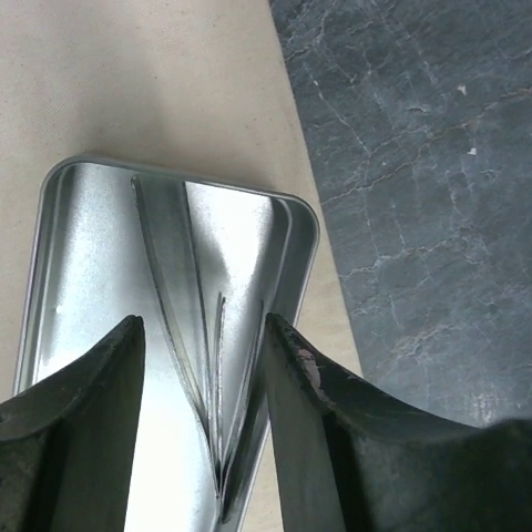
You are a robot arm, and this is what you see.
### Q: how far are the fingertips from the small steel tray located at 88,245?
About 54mm.

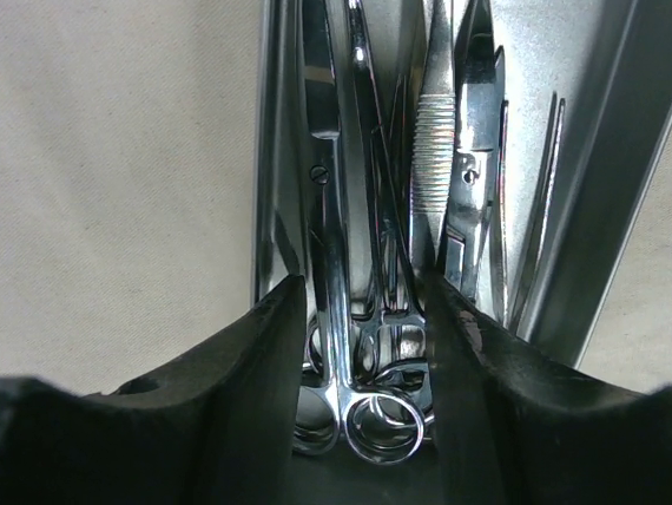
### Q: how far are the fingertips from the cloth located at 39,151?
About 93mm.

